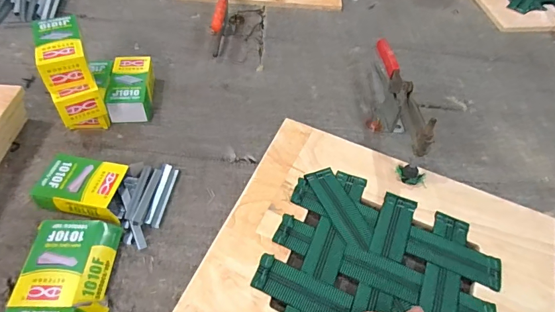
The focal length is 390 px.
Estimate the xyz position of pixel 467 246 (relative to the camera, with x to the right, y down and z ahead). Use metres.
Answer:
(0.264, 0.125, 0.550)

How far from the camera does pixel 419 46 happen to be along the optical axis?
0.883m

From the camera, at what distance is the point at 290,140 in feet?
2.118

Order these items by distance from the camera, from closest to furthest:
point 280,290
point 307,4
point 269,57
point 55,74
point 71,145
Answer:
point 280,290 < point 55,74 < point 71,145 < point 269,57 < point 307,4

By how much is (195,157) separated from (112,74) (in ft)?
0.726

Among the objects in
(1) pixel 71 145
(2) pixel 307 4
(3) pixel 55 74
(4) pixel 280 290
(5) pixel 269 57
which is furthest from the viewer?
(2) pixel 307 4

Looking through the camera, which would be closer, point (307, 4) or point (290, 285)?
point (290, 285)

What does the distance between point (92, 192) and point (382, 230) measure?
0.406 meters

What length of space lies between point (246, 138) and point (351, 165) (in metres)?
0.181

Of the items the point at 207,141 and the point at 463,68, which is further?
the point at 463,68

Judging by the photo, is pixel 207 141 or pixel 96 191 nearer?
pixel 96 191

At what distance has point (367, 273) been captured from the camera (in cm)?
51.2

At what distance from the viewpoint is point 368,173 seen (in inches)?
24.22

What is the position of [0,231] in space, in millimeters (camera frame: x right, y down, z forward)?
(-375, 102, 528)

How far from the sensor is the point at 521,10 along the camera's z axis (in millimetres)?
983

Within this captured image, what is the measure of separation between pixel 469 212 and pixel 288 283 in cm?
29.2

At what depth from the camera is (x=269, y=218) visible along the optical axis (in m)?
0.550

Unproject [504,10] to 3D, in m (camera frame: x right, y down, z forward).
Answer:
(0.575, -0.369, 0.970)

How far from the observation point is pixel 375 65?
789 mm

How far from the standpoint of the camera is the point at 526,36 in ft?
3.010

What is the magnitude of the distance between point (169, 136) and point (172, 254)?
0.211m

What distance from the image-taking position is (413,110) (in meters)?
0.607

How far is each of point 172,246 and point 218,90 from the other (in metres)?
0.323
